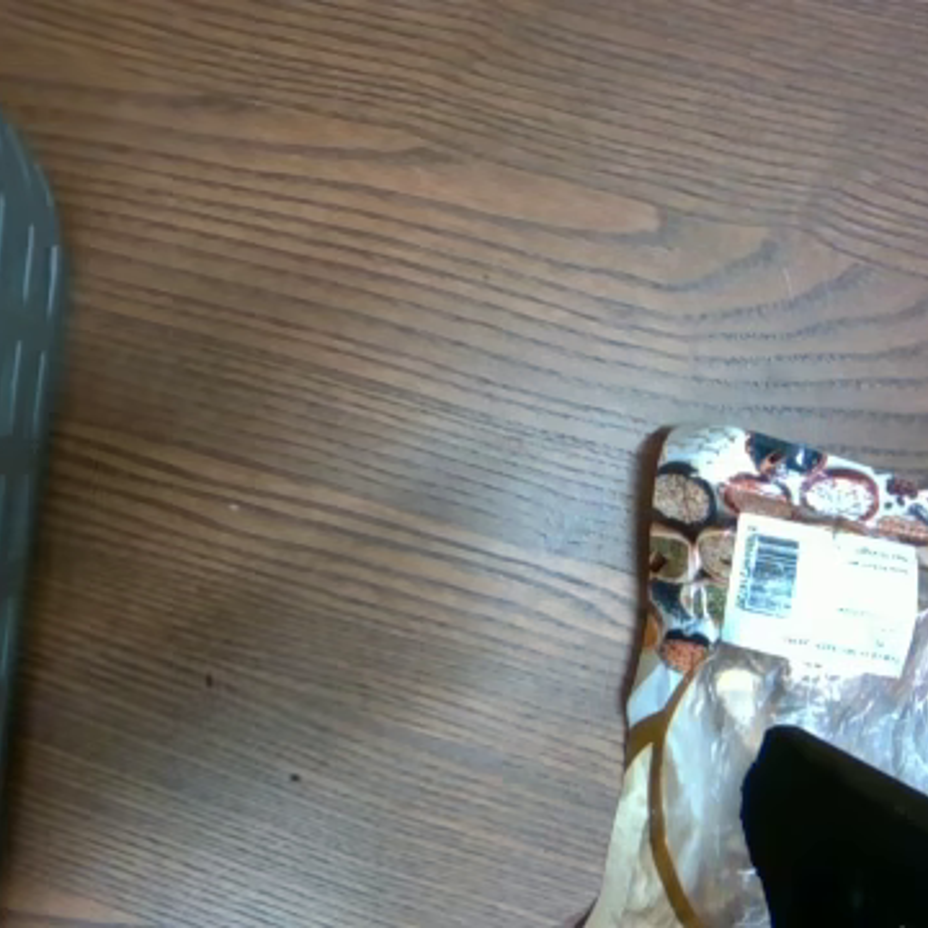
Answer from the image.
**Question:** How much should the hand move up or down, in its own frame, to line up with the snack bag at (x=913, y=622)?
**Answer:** down: 2.9 in

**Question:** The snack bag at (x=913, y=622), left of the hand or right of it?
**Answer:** right

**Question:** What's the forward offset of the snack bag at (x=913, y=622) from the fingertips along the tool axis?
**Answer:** 5.0 in

